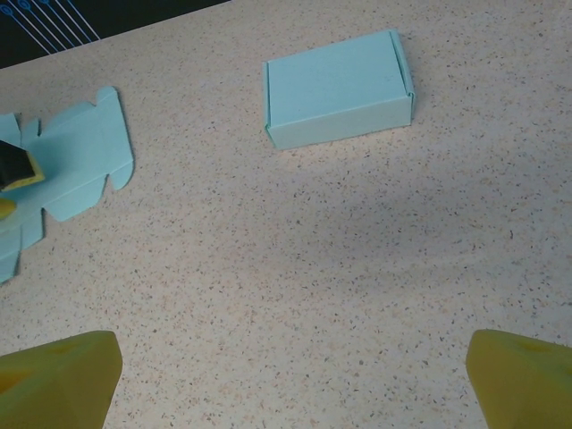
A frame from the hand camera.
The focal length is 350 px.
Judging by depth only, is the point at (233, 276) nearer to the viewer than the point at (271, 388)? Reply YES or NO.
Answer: NO.
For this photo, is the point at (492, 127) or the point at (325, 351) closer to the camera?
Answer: The point at (325, 351) is nearer.
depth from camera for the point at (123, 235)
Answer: Somewhere near 0.414 metres.
